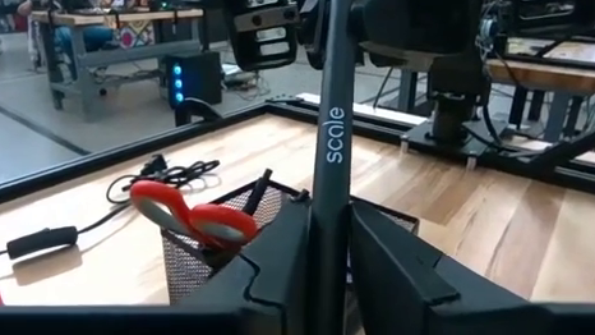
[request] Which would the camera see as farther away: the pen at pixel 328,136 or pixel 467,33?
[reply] Pixel 467,33.
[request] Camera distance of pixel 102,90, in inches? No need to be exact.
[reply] Around 163 in.
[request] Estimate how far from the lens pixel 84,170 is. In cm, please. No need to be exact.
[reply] Around 58 cm.
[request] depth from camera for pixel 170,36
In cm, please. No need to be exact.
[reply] Around 414 cm.
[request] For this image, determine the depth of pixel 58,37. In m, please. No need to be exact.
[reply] Around 3.50 m.
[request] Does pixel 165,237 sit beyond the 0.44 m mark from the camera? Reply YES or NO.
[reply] NO.
